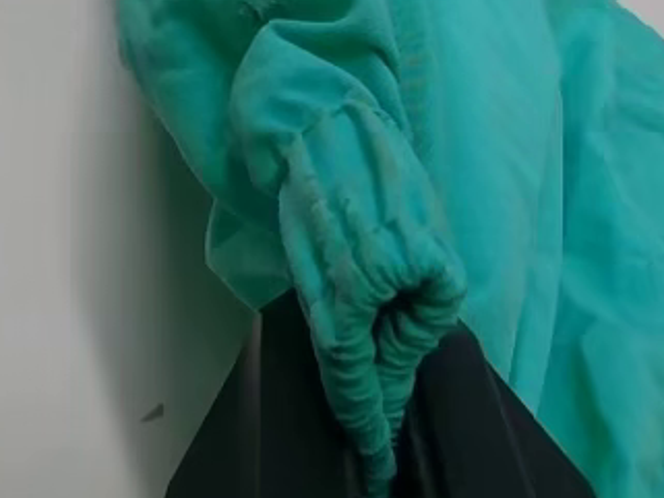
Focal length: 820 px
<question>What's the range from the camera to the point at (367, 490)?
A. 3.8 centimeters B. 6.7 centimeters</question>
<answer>B</answer>
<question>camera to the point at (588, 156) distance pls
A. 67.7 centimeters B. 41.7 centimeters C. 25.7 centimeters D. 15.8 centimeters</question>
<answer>C</answer>
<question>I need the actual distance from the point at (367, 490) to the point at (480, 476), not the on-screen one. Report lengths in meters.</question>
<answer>0.009 meters.</answer>
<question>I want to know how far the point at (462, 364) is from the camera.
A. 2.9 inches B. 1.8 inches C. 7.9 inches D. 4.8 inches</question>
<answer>A</answer>
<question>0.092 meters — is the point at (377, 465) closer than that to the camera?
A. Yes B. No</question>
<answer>A</answer>
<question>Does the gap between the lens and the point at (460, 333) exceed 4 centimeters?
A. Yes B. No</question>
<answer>A</answer>
